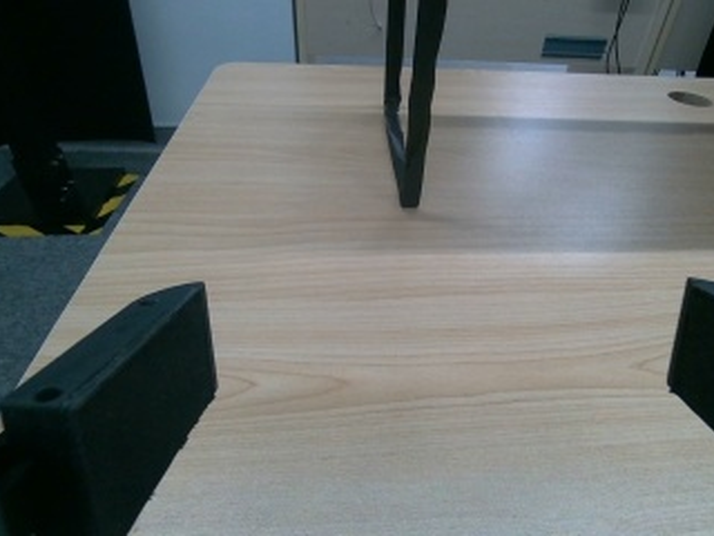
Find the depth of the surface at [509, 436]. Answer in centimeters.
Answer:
Looks like 18 cm.
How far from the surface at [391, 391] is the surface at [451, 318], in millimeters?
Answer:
Just about 55 mm.
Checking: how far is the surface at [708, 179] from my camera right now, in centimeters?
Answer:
It's roughly 36 cm from the lens.
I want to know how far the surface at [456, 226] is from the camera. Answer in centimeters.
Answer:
About 30 cm.
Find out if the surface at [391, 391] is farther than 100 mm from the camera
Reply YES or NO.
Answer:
YES
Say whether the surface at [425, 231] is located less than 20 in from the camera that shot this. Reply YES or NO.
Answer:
YES
